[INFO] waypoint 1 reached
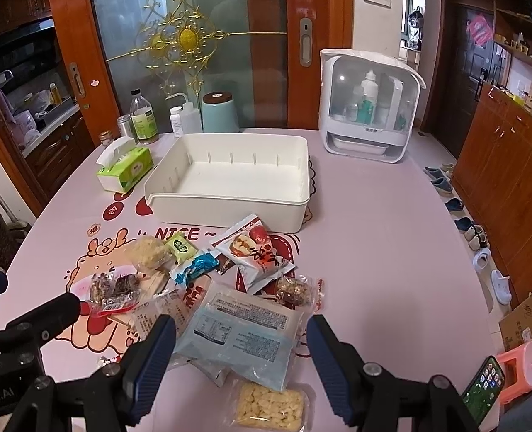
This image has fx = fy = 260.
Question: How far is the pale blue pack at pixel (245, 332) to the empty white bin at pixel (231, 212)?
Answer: 219 mm

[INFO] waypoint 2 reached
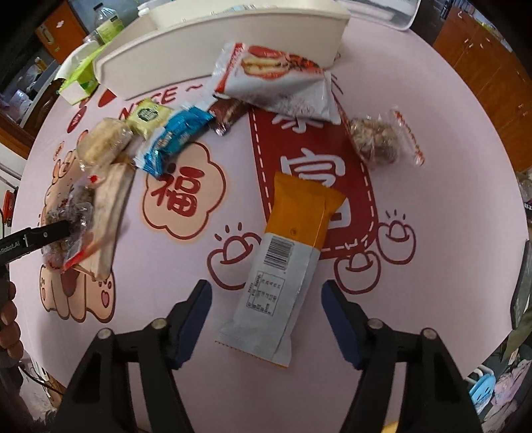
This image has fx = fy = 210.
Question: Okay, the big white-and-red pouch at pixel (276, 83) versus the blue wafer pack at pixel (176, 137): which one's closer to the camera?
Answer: the big white-and-red pouch

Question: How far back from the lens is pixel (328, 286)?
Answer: 102 mm

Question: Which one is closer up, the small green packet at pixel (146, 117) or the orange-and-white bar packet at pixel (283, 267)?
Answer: the orange-and-white bar packet

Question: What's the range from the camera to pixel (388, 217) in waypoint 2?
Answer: 147 mm

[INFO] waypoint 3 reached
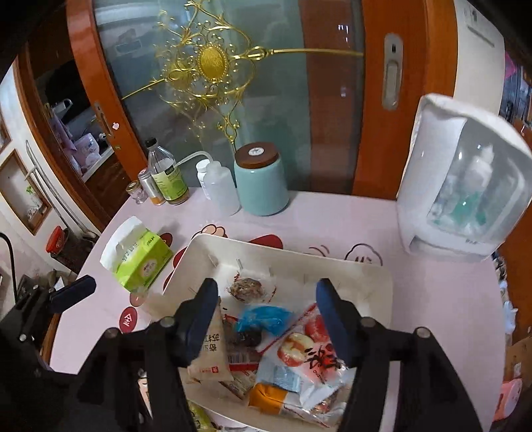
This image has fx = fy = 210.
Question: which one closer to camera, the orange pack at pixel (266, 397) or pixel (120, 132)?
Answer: the orange pack at pixel (266, 397)

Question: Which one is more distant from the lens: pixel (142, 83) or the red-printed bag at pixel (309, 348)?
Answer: pixel (142, 83)

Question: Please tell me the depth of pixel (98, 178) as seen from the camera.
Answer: 986 mm

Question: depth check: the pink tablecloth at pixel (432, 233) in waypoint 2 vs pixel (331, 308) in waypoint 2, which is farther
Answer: the pink tablecloth at pixel (432, 233) in waypoint 2

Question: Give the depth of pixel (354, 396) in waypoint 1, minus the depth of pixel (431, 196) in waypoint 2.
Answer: -83 mm

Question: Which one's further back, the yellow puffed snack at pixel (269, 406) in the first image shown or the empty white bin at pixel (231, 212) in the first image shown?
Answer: the empty white bin

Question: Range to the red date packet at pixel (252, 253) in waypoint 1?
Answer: 391 mm

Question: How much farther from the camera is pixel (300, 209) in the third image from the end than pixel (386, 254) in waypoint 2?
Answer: 287 mm

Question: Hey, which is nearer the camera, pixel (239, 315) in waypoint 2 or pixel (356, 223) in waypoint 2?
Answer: pixel (239, 315) in waypoint 2

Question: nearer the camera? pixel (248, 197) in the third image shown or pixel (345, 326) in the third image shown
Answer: pixel (345, 326) in the third image shown

